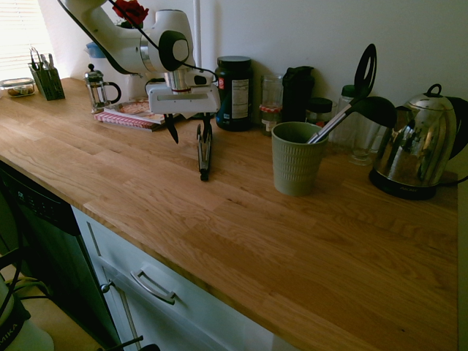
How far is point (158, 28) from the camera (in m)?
0.622
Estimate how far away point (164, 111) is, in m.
0.809
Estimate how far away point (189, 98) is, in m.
0.785
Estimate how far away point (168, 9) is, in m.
0.660
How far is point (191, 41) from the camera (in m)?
0.716
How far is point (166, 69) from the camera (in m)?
0.647
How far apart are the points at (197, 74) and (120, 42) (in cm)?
19.3
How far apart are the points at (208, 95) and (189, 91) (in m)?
0.053
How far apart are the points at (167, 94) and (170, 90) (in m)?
0.016
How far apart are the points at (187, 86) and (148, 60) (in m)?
0.147
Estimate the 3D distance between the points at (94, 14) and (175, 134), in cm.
36.6
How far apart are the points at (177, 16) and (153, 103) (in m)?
0.234
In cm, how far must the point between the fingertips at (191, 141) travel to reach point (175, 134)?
5.0
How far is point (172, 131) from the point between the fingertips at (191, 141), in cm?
6.3
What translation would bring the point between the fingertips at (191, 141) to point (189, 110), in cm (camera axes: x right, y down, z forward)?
0.5, -7.9, -7.2
